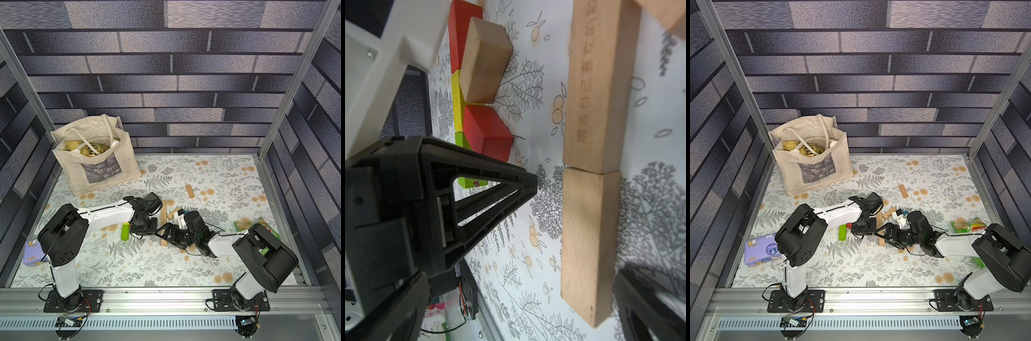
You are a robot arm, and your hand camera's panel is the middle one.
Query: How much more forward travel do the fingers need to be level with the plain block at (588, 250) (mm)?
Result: approximately 5 mm
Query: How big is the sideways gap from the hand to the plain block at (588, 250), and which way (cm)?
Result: right: 3 cm
